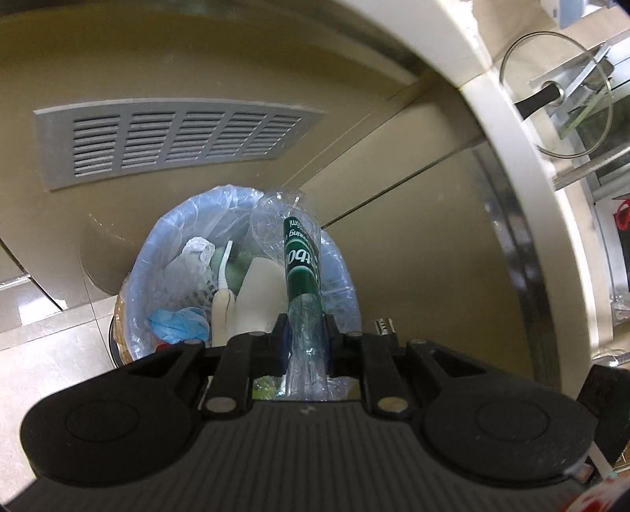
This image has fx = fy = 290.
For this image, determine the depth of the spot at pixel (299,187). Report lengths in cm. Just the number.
43.5
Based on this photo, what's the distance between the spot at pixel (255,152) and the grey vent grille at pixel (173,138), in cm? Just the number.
9.5
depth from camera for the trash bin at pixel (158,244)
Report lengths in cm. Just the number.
22.3
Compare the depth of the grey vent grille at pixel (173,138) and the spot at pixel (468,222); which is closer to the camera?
grey vent grille at pixel (173,138)
